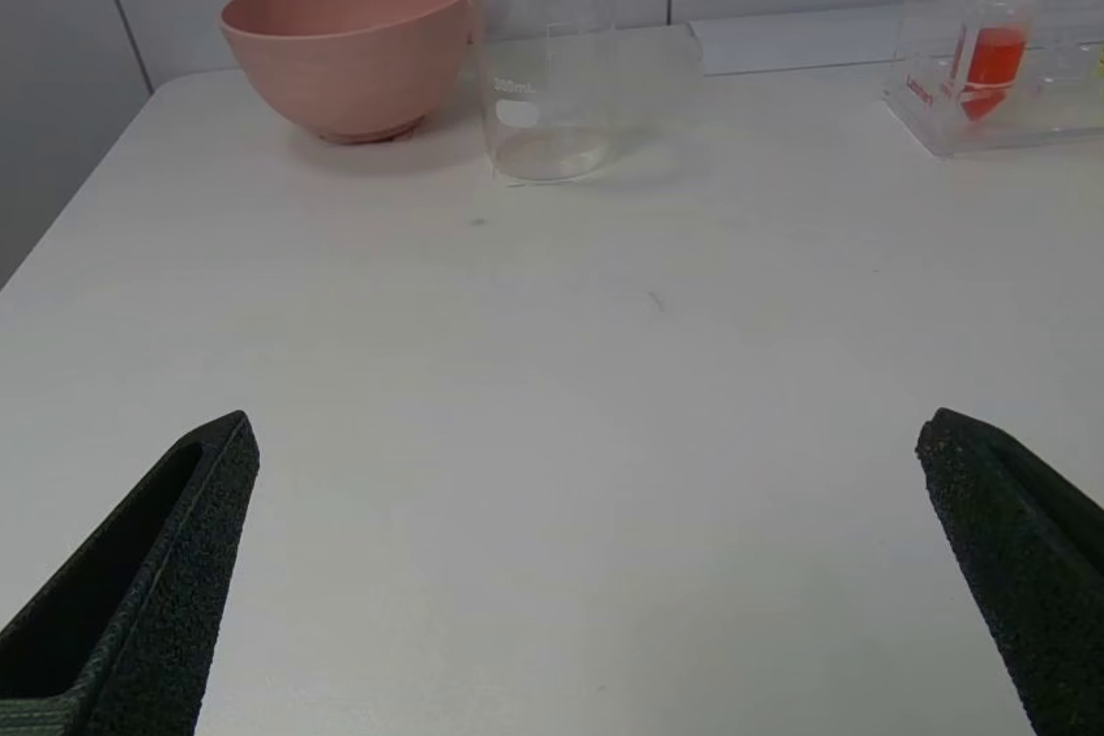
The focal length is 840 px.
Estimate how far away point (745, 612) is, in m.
0.253
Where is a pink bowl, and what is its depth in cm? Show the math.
Position in the image: (347, 59)
Edges: (244, 71), (458, 71)
Apparent size = 458 - 244 = 214 px
True size ~ 12.2 cm
Distance = focal length * true size / apparent size = 840 * 12.2 / 214 = 47.9 cm
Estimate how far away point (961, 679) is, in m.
0.232
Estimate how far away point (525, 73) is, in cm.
42.5
